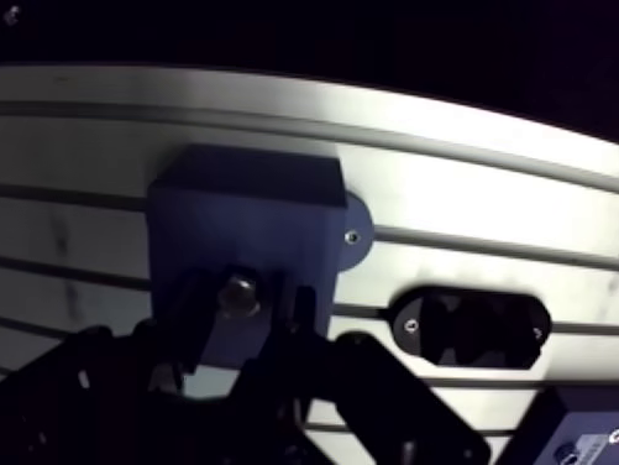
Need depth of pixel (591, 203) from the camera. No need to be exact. 238 mm
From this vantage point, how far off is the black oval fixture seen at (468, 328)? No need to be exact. 246 mm
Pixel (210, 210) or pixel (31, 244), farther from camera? Pixel (31, 244)
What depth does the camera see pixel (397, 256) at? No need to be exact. 256 mm
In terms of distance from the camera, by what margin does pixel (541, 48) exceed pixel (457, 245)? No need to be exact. 654 mm
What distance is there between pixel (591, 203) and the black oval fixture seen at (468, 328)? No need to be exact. 103 mm
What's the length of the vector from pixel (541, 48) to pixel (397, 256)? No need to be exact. 911 mm
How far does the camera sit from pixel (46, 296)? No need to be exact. 271 mm
